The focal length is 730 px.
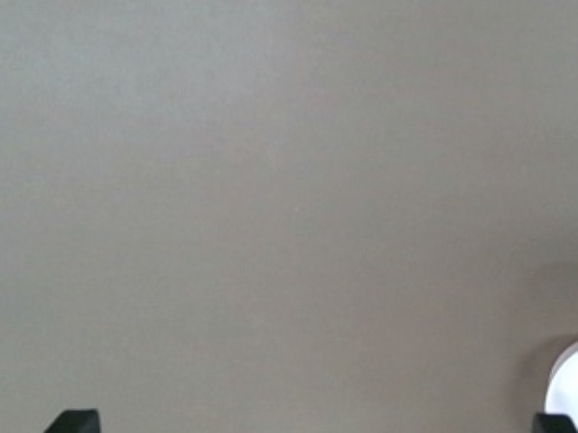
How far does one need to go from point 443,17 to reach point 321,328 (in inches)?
11.70

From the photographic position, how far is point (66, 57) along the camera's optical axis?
0.66 meters

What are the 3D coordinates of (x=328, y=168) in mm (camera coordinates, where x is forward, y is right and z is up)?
(644, 36, 43)

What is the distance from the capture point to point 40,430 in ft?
2.42

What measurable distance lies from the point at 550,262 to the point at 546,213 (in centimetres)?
4.4

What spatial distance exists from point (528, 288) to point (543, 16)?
0.783ft

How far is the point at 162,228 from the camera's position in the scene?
0.68 meters

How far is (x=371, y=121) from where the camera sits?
630 millimetres

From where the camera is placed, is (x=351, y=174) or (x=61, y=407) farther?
(x=61, y=407)

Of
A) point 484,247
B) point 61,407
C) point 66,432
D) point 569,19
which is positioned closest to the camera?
point 66,432

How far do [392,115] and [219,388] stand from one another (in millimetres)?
301

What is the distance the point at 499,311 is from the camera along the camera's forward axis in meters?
0.65

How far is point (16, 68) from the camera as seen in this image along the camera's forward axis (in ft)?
2.20

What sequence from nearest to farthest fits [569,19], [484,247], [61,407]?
1. [569,19]
2. [484,247]
3. [61,407]

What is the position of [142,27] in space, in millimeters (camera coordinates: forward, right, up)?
(645, -127, 166)

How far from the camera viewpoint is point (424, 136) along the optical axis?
62.5 cm

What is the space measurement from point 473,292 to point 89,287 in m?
0.35

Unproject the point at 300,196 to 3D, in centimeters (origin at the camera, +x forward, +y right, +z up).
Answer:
(65.3, 1.1, 1.8)

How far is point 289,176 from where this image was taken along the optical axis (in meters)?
0.65

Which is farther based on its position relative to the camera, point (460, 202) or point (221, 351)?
point (221, 351)

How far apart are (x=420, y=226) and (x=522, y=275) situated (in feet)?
0.33

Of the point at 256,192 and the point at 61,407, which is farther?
the point at 61,407

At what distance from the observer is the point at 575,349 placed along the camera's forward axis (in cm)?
63.8
